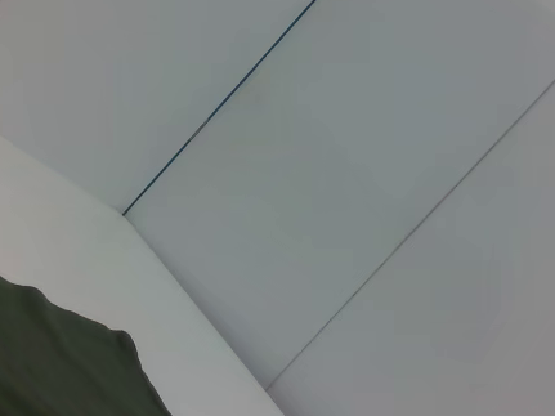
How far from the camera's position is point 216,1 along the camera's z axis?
3.720 feet

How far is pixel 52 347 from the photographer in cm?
56.2

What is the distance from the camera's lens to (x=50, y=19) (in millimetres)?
994

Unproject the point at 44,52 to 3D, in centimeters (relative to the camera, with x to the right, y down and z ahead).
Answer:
(-30.4, -20.4, 101.2)

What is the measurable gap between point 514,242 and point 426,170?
0.503ft

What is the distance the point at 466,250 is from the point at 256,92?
42.1 centimetres

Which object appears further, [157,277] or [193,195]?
[193,195]

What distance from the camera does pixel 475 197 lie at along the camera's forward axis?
1.021 m

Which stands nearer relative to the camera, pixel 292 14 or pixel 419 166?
pixel 419 166

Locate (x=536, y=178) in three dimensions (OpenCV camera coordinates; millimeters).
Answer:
(316, -36, 997)

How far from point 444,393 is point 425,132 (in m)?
0.352

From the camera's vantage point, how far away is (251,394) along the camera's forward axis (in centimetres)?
91.9

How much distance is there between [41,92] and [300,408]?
21.28 inches

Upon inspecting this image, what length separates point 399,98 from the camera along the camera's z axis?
111.9 cm

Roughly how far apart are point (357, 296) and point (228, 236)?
226 mm

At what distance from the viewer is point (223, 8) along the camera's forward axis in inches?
45.12

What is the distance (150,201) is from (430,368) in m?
0.520

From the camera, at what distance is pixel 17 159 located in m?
0.992

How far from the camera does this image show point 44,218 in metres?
0.855

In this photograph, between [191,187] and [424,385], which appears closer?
[424,385]

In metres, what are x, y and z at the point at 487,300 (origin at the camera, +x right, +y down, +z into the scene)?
(0.249, 0.111, 0.961)
